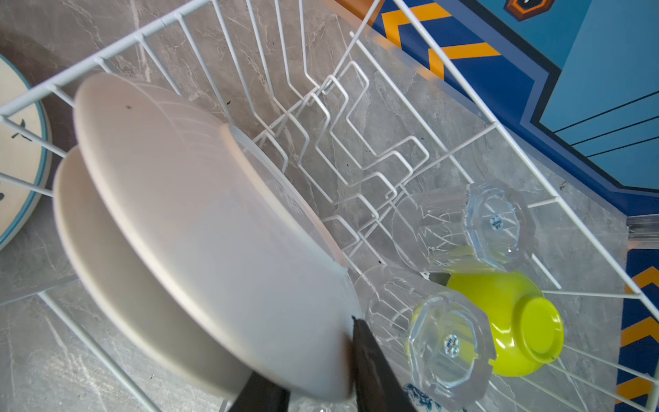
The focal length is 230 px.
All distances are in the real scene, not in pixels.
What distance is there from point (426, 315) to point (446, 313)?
1.6cm

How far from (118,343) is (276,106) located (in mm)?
260

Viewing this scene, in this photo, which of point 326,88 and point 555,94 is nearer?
point 326,88

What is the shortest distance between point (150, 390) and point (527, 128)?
1.902 ft

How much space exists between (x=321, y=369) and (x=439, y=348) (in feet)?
0.38

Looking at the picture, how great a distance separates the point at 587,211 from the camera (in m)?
0.38

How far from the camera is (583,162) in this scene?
0.39 meters

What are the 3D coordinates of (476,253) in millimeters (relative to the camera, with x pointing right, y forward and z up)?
(117, 173, -38)

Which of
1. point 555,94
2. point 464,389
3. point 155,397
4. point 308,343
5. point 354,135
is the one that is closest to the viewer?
point 308,343

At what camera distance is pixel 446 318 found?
0.16 metres

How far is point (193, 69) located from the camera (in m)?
0.25

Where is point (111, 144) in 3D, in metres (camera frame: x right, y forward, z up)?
(-0.059, 0.065, 0.015)

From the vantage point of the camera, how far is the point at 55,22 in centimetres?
22.7

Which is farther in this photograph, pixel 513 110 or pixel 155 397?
pixel 513 110

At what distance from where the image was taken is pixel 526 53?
293 mm

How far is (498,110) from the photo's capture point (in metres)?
0.37

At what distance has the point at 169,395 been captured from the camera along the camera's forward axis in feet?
0.67

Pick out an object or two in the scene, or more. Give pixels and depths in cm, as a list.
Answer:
- lime-green bowl (513,321): 20.8 cm
